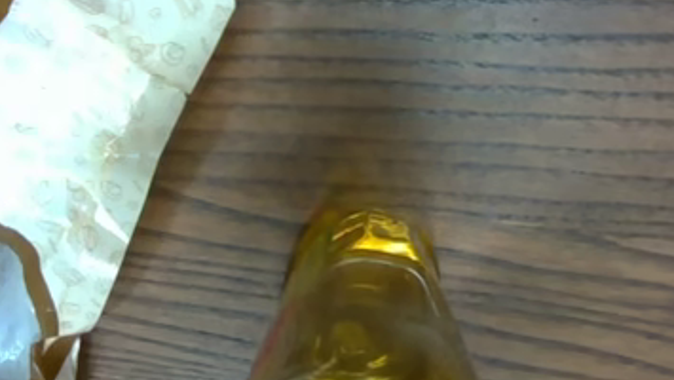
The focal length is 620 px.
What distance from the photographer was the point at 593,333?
0.189 meters

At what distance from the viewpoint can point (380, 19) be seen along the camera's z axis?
180mm

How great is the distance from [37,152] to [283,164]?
68 mm

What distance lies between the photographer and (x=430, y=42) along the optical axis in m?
0.180

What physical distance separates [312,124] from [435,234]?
0.050 metres

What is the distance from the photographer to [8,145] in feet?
0.477

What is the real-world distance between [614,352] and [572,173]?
6.0 centimetres

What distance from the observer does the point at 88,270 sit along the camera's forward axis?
0.525 ft

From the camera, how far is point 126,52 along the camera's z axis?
0.143 m

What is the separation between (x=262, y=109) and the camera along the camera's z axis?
0.186 meters

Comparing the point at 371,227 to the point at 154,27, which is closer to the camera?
the point at 154,27

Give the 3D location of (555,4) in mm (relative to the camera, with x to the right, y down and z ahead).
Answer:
(63, -53, 177)

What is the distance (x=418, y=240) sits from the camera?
7.38 inches

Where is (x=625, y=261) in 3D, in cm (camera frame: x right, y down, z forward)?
(9.0, 2.2, 18.5)

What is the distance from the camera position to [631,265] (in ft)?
0.608

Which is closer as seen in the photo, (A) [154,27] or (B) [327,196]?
(A) [154,27]

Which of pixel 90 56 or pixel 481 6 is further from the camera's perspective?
pixel 481 6

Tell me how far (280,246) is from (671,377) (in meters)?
0.132

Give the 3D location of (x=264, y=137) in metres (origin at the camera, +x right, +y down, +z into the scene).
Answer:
(-0.021, -0.015, 0.187)

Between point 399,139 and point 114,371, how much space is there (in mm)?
118

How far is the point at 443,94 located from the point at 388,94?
0.053 feet
